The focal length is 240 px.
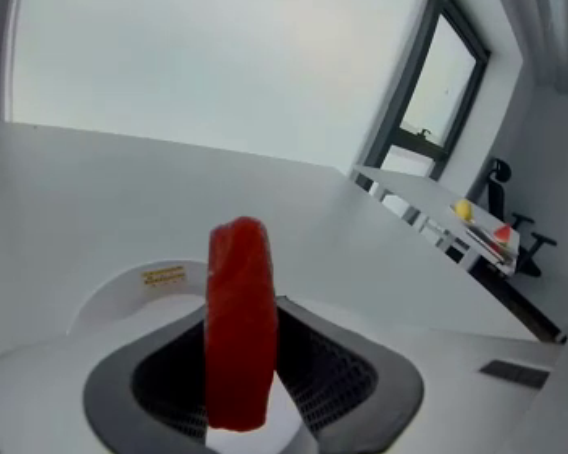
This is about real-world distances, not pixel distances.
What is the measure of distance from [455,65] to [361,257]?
171.1 cm

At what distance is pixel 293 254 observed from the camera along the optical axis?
1.014ft

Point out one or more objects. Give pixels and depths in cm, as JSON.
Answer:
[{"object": "meat", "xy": [238, 320], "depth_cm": 7.5}]

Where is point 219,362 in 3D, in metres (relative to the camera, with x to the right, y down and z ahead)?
(-0.019, 0.044, 0.073)

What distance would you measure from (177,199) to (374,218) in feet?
1.202

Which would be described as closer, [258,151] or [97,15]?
[97,15]

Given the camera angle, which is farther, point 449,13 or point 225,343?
point 449,13

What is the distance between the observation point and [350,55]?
90.4 centimetres

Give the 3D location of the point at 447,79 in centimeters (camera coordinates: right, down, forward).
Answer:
(109.3, -88.8, 127.4)

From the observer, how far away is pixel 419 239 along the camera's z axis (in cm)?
47.5

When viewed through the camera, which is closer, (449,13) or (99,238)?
(99,238)

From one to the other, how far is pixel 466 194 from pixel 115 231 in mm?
2155

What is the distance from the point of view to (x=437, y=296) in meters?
0.340

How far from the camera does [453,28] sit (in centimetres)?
101.3

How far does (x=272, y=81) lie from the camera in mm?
821

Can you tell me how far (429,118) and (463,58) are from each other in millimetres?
509

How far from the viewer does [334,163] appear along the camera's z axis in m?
1.271

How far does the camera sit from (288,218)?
37.1 cm
